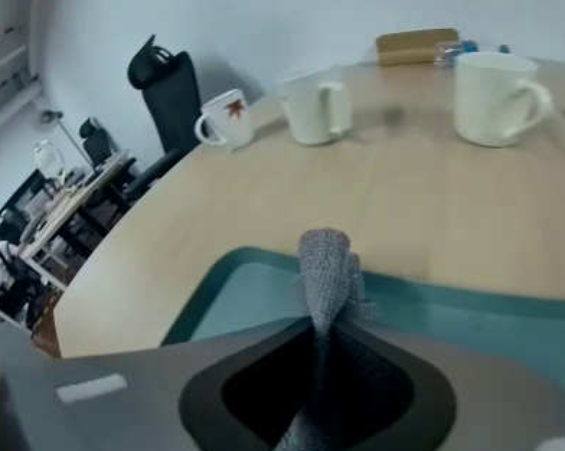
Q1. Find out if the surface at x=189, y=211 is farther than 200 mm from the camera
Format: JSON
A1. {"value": true}

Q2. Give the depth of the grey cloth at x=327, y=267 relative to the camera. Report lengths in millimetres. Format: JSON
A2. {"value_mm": 108}

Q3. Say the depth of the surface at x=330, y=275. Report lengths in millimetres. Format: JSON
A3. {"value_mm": 106}

